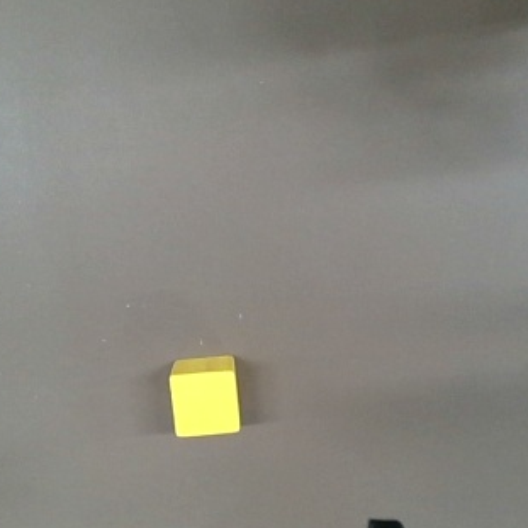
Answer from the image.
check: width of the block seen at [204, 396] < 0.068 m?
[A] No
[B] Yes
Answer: [B] Yes
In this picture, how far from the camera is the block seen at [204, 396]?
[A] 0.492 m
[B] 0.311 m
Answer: [A] 0.492 m
